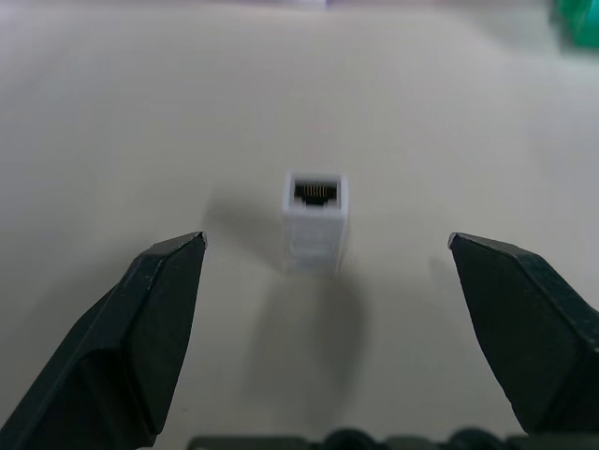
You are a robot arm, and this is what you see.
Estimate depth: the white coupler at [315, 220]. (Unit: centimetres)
12.9 centimetres or so.
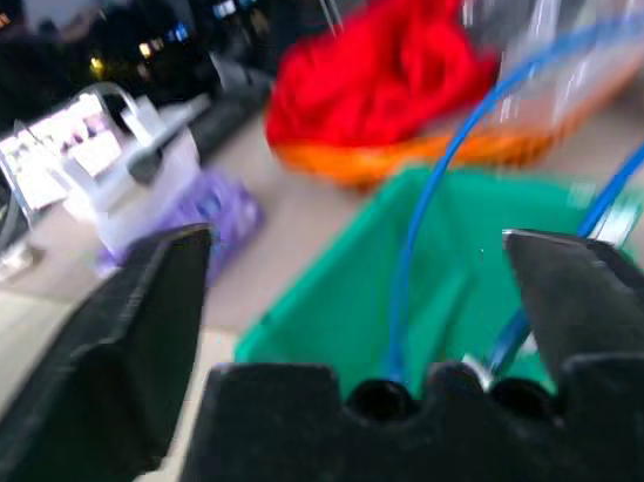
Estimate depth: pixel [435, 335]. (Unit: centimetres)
22.5 centimetres or so.
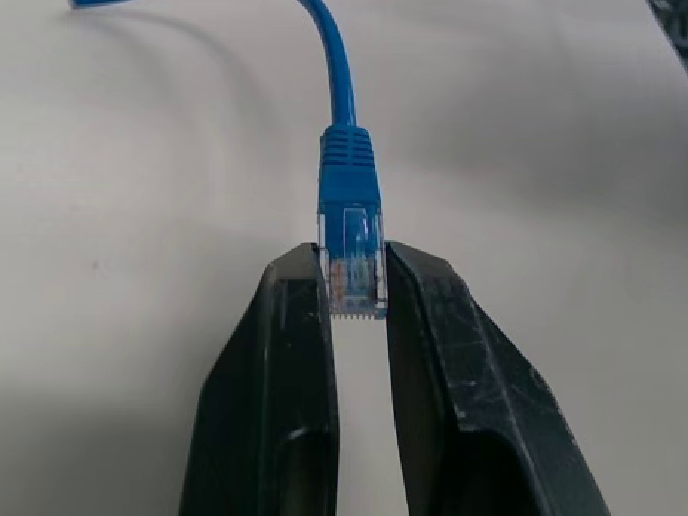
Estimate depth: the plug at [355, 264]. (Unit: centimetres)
9.7 centimetres or so.
